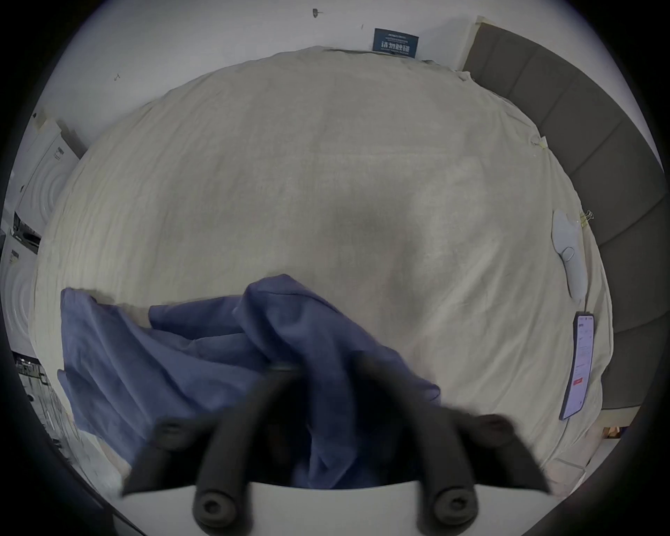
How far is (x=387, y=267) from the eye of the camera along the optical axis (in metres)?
0.151

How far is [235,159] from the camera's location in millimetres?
185

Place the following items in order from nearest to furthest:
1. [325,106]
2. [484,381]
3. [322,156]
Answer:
[484,381], [322,156], [325,106]

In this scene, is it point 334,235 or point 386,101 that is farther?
point 386,101

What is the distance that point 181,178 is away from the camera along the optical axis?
0.588 ft

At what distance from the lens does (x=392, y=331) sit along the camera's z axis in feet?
0.454

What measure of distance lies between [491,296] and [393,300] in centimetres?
9.9

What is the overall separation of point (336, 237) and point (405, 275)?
0.063 metres

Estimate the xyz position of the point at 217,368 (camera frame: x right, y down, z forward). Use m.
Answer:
(-0.088, 0.074, 0.119)

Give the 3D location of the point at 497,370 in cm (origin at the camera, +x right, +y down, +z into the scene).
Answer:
(14.9, 9.4, 12.6)

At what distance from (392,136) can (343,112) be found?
0.078 m

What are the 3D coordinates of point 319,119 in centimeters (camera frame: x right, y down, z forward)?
(-2.1, -19.0, 20.6)

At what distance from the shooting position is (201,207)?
0.165 metres

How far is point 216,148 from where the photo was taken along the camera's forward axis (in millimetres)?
193

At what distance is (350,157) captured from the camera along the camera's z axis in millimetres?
183

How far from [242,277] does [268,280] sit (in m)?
0.031

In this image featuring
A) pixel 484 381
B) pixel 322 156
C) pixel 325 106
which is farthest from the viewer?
pixel 325 106

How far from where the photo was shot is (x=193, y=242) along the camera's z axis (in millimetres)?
154

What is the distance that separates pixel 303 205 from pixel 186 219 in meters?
0.124

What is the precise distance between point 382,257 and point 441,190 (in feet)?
0.335

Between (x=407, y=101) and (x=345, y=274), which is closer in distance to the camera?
(x=345, y=274)

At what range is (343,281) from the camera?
14.8 centimetres
